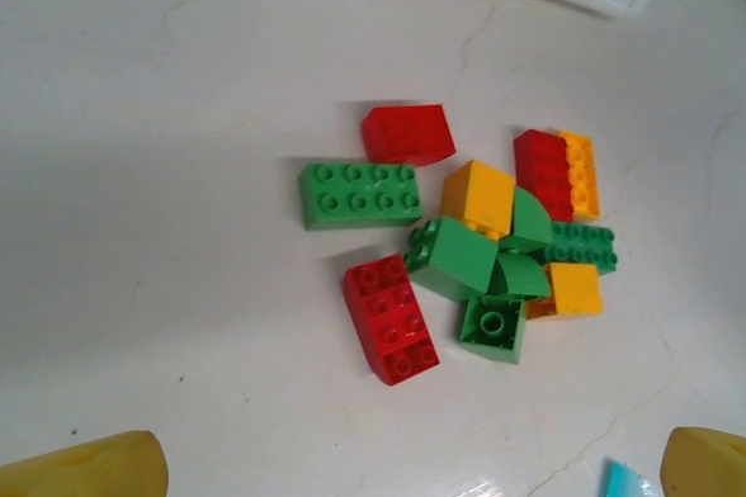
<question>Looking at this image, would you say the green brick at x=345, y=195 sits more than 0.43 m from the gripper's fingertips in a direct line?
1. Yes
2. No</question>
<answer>2</answer>
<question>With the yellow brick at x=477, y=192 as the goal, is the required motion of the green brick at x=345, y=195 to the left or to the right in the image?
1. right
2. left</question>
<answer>1</answer>
